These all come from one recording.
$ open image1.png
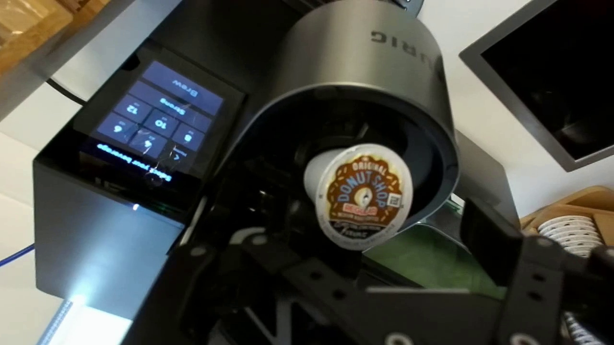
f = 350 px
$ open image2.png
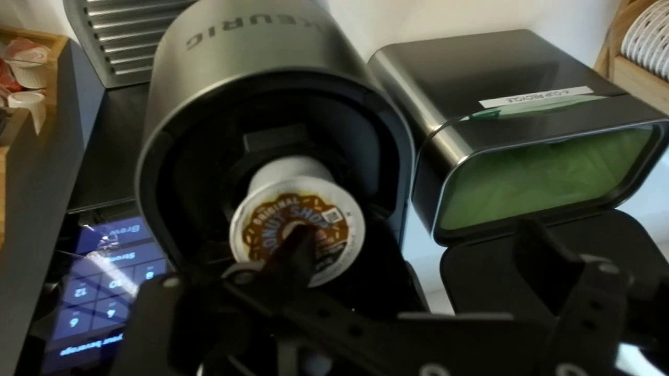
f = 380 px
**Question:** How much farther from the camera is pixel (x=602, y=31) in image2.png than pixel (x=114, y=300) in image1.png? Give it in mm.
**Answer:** 215 mm.

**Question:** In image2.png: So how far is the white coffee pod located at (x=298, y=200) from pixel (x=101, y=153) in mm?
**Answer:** 225 mm.

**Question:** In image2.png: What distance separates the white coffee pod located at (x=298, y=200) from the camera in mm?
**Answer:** 143 mm.

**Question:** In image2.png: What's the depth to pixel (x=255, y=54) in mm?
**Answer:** 138 mm.

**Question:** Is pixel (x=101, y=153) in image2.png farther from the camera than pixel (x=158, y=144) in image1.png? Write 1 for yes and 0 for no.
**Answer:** 1

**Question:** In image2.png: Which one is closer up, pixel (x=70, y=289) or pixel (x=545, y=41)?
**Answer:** Pixel (x=70, y=289).

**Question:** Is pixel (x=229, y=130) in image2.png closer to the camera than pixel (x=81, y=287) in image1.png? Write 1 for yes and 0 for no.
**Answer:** 1

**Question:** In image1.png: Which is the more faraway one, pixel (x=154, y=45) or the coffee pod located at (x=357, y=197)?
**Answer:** Pixel (x=154, y=45).

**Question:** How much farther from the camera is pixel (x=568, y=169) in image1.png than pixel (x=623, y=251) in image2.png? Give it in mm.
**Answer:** 157 mm.

